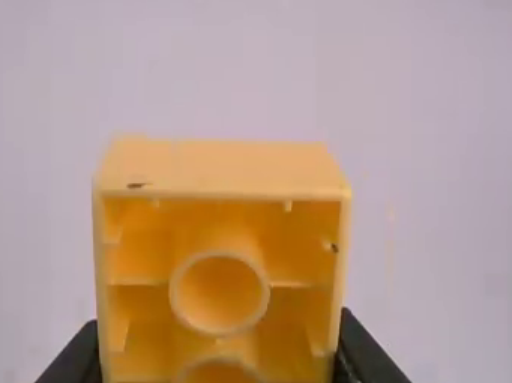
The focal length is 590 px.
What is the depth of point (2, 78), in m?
0.36
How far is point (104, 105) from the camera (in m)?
0.38
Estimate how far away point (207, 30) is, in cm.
43.4
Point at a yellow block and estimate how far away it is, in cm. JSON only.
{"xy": [222, 235], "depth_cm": 7.9}
